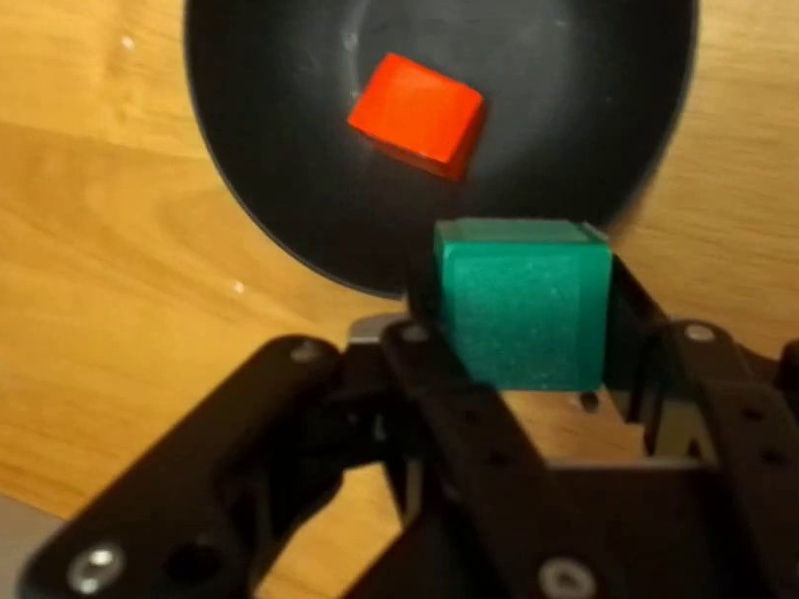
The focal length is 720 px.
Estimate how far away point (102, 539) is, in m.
0.080
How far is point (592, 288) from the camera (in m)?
0.145
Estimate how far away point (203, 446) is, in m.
0.095
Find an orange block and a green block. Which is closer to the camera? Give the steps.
Orange block: pixel (419, 110), depth ≈ 26.7 cm
Green block: pixel (524, 269), depth ≈ 14.3 cm
Compare the depths: 14.3 < 26.7
Closer to the camera: green block
